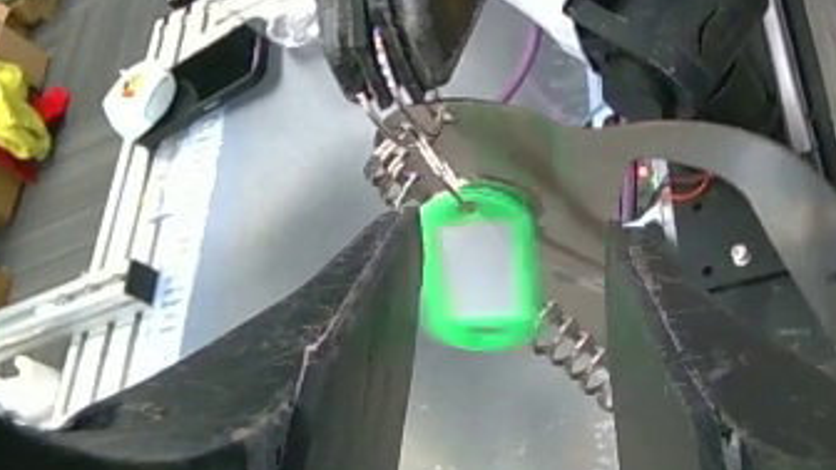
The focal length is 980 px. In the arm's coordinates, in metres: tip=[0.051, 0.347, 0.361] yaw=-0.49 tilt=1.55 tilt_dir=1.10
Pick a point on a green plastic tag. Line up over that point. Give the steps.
Green plastic tag: at (473, 267)
Going straight down, the gripper lands at: (528, 262)
Error right in the picture: about -0.008 m
Error up in the picture: about 0.000 m
Picture right, in the arm's axes = (cos(yaw), sin(yaw)) = (cos(-0.49), sin(-0.49)) = (0.882, -0.471)
Picture up, in the arm's axes = (-sin(yaw), cos(yaw)) = (0.471, 0.882)
Move = error right * picture right + error up * picture up = -0.008 * (0.882, -0.471) + 0.000 * (0.471, 0.882) = (-0.007, 0.004) m
New position = tip + move = (0.051, 0.347) + (-0.007, 0.004) = (0.044, 0.351) m
Distance to move = sqrt((-0.007)^2 + 0.004^2) = 0.008 m
Lined up already (within 0.02 m)? 0.008 < 0.02, so yes
